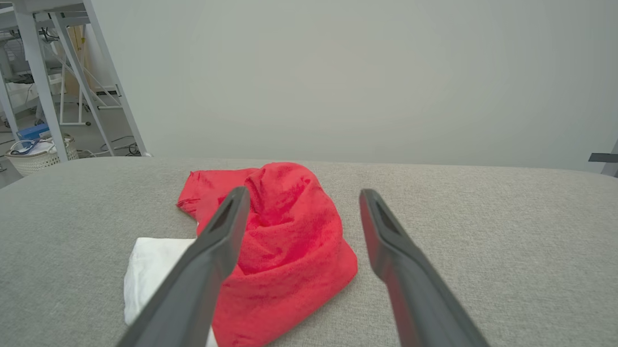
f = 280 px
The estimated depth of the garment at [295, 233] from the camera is 0.227 metres.
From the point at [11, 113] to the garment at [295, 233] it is 2.034 metres.
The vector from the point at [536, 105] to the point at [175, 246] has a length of 0.689 metres.
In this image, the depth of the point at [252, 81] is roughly 0.652 metres.
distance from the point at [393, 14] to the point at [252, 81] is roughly 0.331 metres
